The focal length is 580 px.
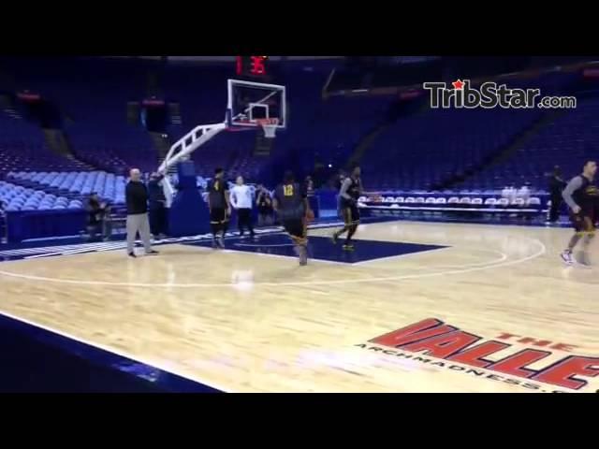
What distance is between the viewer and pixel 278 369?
13.2 ft

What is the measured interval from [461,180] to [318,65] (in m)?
10.8

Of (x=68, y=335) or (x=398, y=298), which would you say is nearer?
(x=68, y=335)

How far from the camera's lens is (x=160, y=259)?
9.40 m

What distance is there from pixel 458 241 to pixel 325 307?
6316 millimetres

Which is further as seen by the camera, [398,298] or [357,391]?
[398,298]

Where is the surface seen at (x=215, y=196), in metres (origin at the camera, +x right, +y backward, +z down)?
(-1.50, -10.41, -0.49)

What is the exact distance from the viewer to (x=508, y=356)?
4203mm

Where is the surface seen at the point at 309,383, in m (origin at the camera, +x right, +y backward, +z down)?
(0.06, -3.73, 1.02)

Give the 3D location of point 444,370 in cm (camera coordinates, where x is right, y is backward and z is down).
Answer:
(98, -393, 99)

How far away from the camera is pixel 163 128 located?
27.2 metres

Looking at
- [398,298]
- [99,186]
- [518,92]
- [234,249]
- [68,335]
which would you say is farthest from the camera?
[518,92]

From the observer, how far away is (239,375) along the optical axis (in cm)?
389

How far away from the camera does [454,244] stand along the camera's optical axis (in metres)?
11.0

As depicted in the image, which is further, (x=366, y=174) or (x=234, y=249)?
(x=366, y=174)

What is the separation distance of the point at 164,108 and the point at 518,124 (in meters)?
15.7

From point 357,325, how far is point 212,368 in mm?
1600

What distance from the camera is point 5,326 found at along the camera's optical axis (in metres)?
5.37

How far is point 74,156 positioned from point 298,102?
11.2m

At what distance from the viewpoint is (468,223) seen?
1616 centimetres

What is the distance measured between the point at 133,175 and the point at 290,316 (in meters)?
5.01

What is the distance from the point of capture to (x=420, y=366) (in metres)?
4.04

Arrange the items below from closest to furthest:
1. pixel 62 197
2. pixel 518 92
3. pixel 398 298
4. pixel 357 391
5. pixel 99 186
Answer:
pixel 357 391 → pixel 398 298 → pixel 62 197 → pixel 99 186 → pixel 518 92
